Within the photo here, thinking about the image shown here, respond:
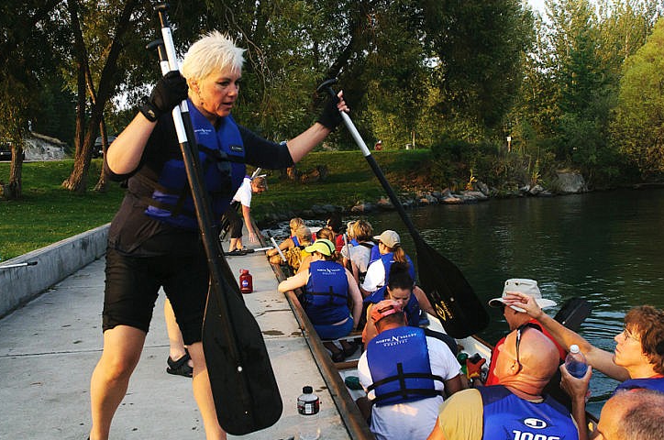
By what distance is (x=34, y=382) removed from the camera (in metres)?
4.84

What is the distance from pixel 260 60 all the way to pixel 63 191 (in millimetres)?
9580

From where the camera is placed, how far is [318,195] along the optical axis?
31631 millimetres

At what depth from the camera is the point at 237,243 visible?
13.1m

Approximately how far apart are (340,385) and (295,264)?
5097mm

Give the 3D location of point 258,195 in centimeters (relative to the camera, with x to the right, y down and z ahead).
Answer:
(-348, -114, 3053)

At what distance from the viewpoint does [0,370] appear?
5.09 meters

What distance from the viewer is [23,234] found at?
1250 cm

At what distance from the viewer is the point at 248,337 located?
2.98 m

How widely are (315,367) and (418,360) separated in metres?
1.72

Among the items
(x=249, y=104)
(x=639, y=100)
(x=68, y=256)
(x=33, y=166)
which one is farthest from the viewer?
(x=639, y=100)

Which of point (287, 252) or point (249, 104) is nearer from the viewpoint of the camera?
point (287, 252)

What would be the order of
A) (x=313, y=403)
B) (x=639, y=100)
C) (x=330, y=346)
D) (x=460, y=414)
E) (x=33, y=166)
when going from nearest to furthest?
(x=460, y=414), (x=313, y=403), (x=330, y=346), (x=33, y=166), (x=639, y=100)

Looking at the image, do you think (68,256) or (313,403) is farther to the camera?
(68,256)

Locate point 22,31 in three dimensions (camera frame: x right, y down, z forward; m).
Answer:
(-8.51, -5.18, 17.75)

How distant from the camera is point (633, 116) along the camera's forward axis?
4514 centimetres

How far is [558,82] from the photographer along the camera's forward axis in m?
51.9

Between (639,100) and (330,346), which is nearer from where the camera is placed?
(330,346)

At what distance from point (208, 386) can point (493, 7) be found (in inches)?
1134

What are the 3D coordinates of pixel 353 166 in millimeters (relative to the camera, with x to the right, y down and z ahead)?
(1344, -3350, 40524)

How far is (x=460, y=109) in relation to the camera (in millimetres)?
32234

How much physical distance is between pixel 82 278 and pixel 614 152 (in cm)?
4226

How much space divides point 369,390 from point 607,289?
1116 centimetres
